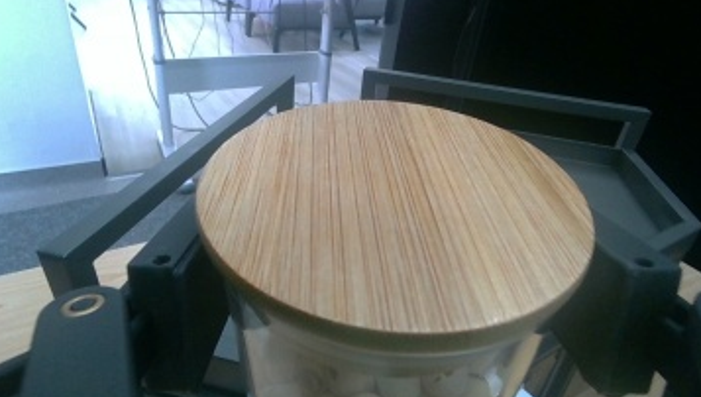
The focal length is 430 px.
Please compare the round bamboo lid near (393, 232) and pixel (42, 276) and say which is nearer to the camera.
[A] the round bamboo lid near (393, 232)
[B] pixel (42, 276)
A
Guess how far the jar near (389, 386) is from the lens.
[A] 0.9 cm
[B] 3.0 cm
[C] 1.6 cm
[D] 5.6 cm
D
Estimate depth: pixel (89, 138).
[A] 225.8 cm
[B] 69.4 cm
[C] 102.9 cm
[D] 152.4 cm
D
